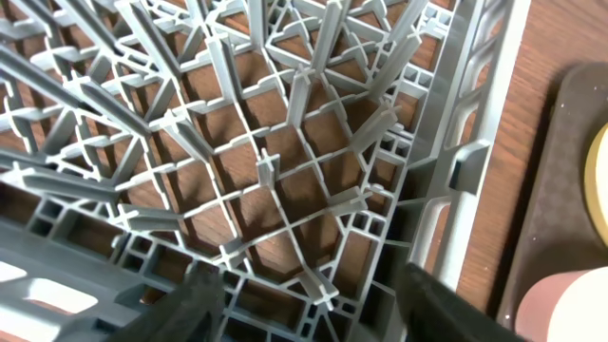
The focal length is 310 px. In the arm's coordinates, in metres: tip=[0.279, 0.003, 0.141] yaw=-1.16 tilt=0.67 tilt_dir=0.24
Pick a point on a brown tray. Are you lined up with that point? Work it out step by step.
Brown tray: pixel (560, 246)
Going straight down, the gripper lands at: (279, 252)
Error right in the image ≈ 0.243 m
Error up in the image ≈ 0.007 m
Image right, in the arm's axes = (cos(yaw), sin(yaw)) = (cos(-1.16), sin(-1.16)) = (0.399, -0.917)
Image up, in the arm's axes = (-sin(yaw), cos(yaw)) = (0.917, 0.399)
Move = error right × image right + error up × image up = 0.243 × (0.399, -0.917) + 0.007 × (0.917, 0.399) = (0.103, -0.220) m
New position = tip + move = (0.279, 0.003) + (0.103, -0.220) = (0.382, -0.217) m
Distance to move = √(0.103² + (-0.220)²) = 0.243 m
Lined up (within 0.02 m)? 0.243 ≥ 0.02, so no
